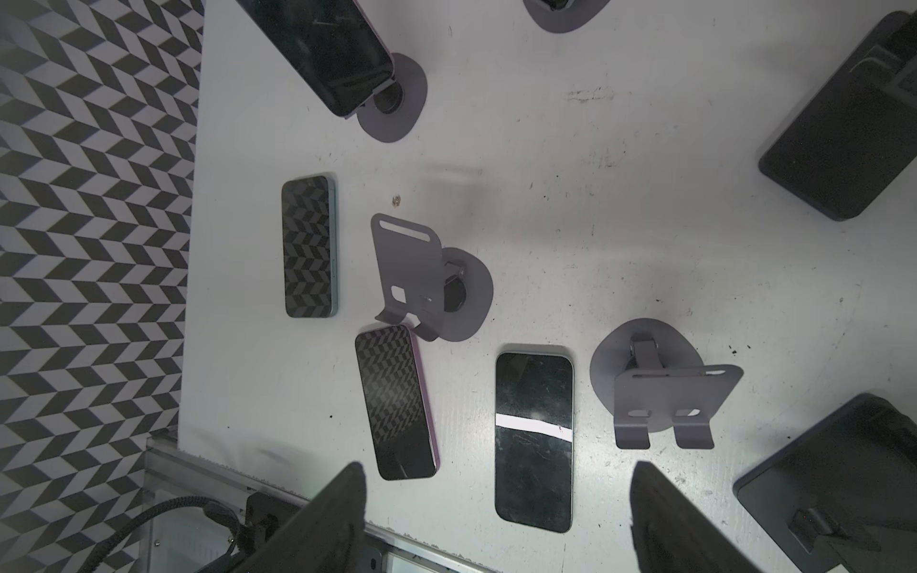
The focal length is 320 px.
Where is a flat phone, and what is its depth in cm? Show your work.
Position in the image: (532, 437)
Edges: (494, 440), (572, 440)
Apparent size = 572 - 494 = 78 px
Actual size ≈ 7.0 cm
Distance = focal length * actual size / apparent size = 320 * 7.0 / 78 = 28.7 cm
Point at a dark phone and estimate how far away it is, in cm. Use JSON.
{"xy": [327, 48], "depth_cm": 26.2}
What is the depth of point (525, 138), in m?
0.30
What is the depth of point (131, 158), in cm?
41.6
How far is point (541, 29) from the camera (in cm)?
29.4
